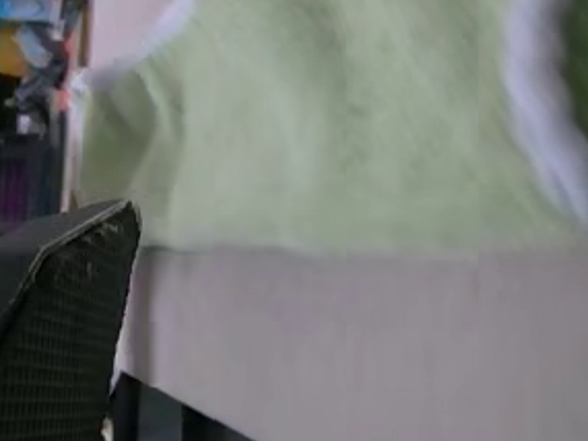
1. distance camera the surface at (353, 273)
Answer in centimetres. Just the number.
22.7
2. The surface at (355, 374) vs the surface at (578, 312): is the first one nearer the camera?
No.
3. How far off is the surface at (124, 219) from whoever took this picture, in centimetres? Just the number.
10.0
